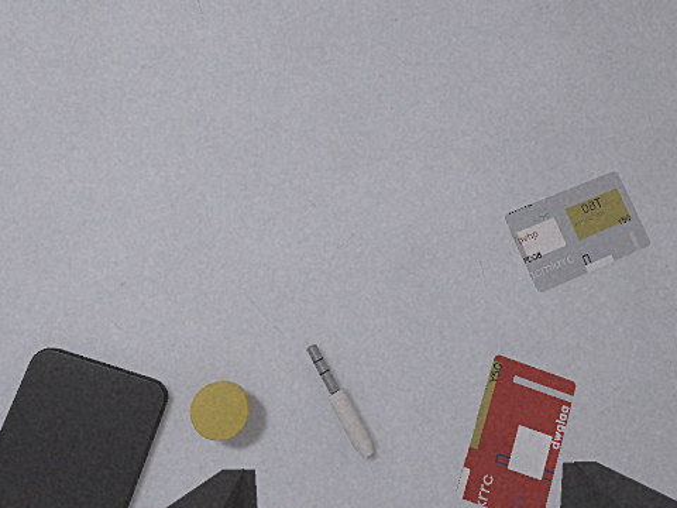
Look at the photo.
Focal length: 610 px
fingertip-to-point (x=447, y=291) distance: 269 mm
side shift to align with point (x=659, y=380): Right by 180 mm
the cylinder left/right of gripper: Left
the plug sideways distance from gripper: Left by 17 mm
the card at (x=516, y=436) side relative to gripper (left/right): Right
gripper advance to level with the card at (x=516, y=436): 234 mm
gap fingertips the card at (x=577, y=230): 317 mm
